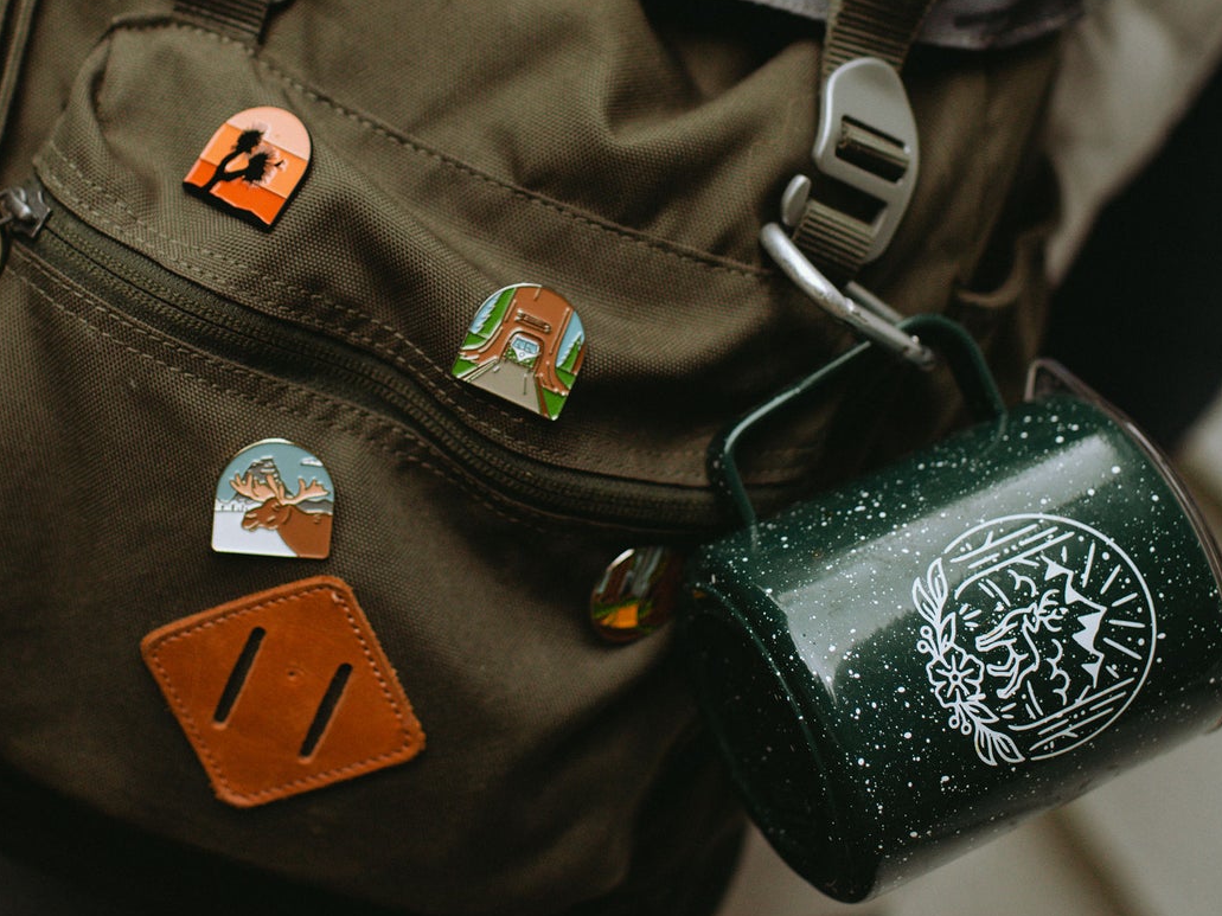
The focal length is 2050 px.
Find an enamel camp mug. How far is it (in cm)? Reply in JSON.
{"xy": [955, 629], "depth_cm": 36.2}
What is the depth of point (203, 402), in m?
0.364
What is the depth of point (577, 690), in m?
0.379
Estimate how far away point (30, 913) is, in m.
0.462
